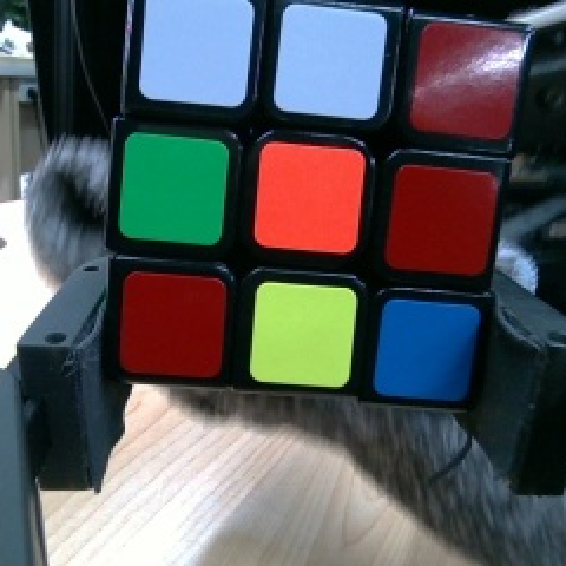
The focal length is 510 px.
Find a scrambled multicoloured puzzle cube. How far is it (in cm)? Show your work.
Location: (314, 135)
Endpoints: (110, 179), (498, 213)
Size in pixels = sqrt((498 - 110)**2 + (213 - 179)**2) = 389 px
Physical size ~ 6.0 cm
Distance from the camera = focal length * physical size / size in pixels = 510 * 6.0 / 389 = 7.9 cm
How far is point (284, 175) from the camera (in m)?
0.079
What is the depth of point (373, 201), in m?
0.079
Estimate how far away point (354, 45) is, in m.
0.075
